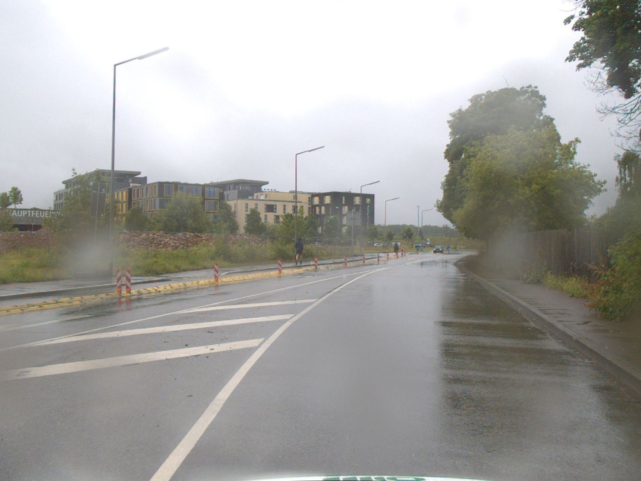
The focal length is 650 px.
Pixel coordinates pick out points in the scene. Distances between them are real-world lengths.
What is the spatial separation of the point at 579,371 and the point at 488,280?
61.3 ft

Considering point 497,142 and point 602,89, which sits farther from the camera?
point 497,142

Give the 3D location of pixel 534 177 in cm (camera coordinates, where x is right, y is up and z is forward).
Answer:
(1269, 357, 3799)

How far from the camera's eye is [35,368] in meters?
7.43

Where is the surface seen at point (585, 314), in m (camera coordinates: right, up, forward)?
(5.59, -1.48, 13.49)

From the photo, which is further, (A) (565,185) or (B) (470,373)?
(A) (565,185)

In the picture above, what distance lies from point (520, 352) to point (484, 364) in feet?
4.12

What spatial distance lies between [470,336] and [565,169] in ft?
98.4

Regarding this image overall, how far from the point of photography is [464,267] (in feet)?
134

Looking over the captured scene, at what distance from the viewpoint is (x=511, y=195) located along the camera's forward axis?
38.4 metres

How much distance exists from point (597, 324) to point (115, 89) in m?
21.4

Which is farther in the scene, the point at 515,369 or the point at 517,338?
the point at 517,338

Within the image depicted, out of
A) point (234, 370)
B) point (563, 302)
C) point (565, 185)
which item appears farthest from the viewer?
point (565, 185)

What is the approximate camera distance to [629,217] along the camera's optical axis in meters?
14.9

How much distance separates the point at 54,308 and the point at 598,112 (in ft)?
68.6

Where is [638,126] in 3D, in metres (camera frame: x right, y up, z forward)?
(12.27, 4.18, 24.58)

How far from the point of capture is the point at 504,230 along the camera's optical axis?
3652cm

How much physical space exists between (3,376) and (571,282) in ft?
51.0

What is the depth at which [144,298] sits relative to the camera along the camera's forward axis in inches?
740

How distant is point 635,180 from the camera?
238ft

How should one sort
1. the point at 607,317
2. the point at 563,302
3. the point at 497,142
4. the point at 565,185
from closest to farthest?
the point at 607,317
the point at 563,302
the point at 565,185
the point at 497,142

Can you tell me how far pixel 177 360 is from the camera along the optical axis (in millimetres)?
8177

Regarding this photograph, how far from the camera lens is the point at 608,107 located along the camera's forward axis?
25.2 meters
